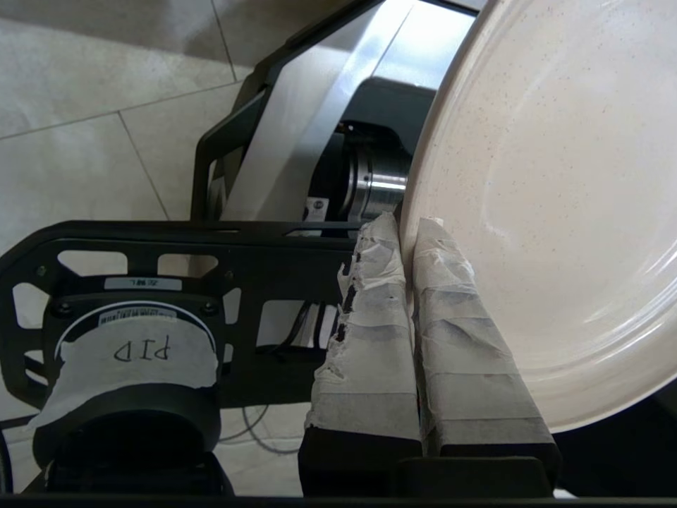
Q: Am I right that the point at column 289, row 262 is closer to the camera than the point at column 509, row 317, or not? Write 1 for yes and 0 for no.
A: 0
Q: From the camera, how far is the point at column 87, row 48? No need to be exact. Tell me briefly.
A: Around 0.67 metres.
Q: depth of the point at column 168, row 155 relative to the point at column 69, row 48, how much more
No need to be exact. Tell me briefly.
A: Close to 0.11 metres.
